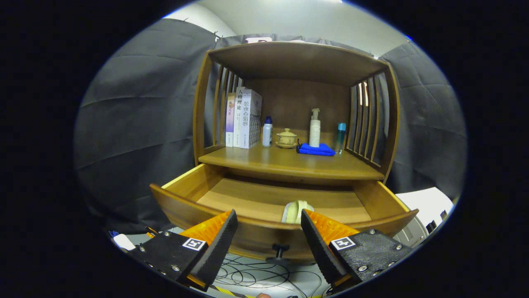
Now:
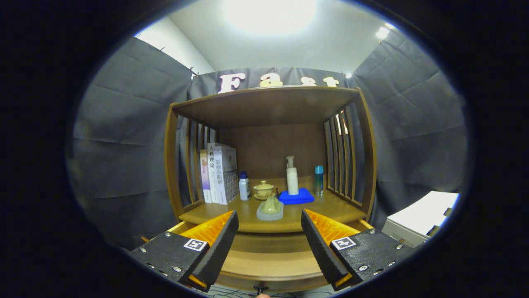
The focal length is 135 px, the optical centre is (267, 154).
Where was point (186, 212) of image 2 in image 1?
[206, 154]
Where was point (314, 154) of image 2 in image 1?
[338, 114]
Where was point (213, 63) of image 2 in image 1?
[237, 30]
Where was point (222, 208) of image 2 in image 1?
[243, 152]
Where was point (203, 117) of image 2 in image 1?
[236, 64]
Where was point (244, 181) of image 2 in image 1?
[269, 126]
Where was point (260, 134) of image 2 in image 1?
[288, 87]
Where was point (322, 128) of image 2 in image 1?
[348, 92]
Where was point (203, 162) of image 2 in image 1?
[230, 104]
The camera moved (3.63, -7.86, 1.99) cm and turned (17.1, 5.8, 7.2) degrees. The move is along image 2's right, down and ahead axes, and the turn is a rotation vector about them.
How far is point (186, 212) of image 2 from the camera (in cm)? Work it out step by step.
Same point in image 1: (206, 154)
Lens distortion: too large to triangulate
Depth ≈ 33.9 cm
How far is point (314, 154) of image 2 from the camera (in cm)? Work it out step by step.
Same point in image 1: (338, 114)
Lens distortion: too large to triangulate
Depth ≈ 61.5 cm
